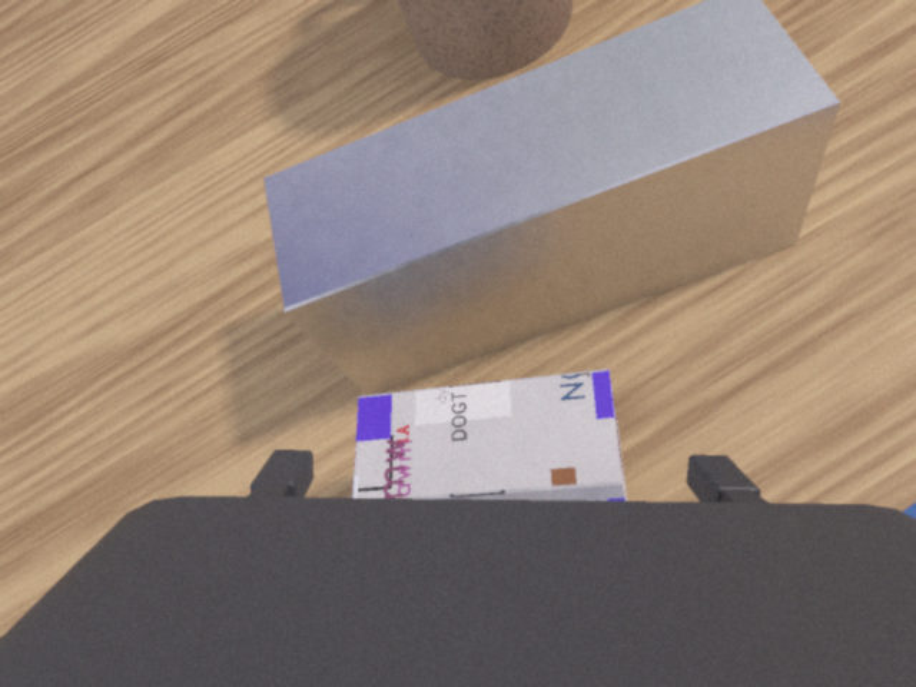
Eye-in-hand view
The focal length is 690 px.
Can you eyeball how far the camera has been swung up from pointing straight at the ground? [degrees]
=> 30
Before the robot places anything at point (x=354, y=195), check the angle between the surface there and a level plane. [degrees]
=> 0
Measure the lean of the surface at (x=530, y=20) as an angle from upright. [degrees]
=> 2
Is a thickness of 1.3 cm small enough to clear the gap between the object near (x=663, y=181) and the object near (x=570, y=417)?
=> yes
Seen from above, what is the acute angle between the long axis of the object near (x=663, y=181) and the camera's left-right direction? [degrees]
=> 15
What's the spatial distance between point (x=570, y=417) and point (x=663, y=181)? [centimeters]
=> 7.5
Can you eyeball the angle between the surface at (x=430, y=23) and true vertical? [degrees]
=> 1
